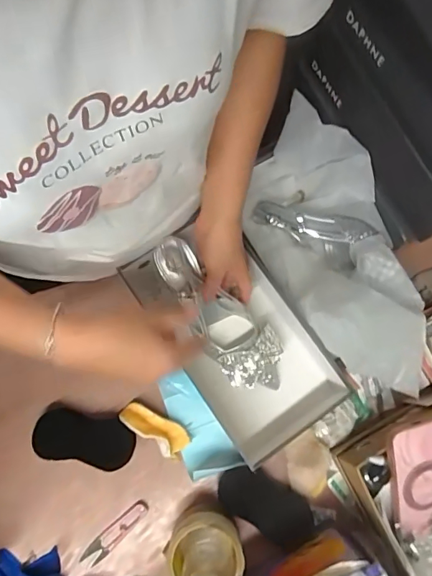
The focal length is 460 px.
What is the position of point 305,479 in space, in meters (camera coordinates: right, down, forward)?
(0.116, 0.249, 0.593)

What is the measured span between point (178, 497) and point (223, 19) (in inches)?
21.65

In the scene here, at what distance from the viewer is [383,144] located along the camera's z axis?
1.778ft

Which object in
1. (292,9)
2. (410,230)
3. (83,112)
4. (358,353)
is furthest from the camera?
(410,230)

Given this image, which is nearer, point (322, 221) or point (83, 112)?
point (83, 112)

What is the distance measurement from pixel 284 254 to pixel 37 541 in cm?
49.7

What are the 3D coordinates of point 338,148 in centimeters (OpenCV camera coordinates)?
(15.8, -18.0, 59.0)

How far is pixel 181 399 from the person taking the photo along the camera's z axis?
24.63 inches

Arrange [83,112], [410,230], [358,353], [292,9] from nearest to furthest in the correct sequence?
[83,112], [292,9], [358,353], [410,230]

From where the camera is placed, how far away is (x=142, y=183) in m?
0.379

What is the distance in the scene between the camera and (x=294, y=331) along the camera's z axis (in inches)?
25.71

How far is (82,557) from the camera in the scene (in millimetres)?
582

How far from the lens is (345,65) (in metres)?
0.543

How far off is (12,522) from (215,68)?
23.50 inches

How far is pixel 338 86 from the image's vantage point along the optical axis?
0.568 meters

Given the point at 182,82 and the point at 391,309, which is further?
the point at 391,309

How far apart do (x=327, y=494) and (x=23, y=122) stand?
57.2cm

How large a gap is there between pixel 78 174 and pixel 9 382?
0.433 metres

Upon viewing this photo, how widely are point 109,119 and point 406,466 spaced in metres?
0.463

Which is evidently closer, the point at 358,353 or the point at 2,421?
the point at 358,353

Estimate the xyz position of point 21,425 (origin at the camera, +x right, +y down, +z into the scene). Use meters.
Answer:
(-0.264, 0.187, 0.621)

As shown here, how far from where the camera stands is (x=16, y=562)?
585mm

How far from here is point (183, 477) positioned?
0.613 metres
